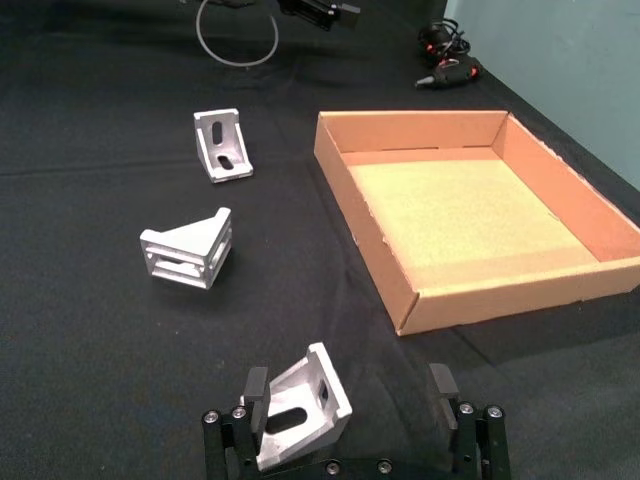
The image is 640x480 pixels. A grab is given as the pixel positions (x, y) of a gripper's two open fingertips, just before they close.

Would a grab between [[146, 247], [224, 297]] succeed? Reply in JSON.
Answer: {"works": true}

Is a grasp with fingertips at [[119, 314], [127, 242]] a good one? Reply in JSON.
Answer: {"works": false, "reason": "slips"}

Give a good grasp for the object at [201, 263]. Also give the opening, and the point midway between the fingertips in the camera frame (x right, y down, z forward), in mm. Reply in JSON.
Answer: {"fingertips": [[128, 263], [249, 247]], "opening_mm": 75, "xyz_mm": [-82, 9, 252]}

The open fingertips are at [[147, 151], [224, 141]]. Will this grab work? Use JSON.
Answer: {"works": false, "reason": "finger_hits_object"}

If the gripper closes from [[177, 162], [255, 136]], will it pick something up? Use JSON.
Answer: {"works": true}

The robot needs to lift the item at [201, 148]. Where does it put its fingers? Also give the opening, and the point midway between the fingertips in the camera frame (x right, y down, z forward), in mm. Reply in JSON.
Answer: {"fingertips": [[189, 161], [255, 148]], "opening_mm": 57, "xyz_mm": [-79, -71, 325]}

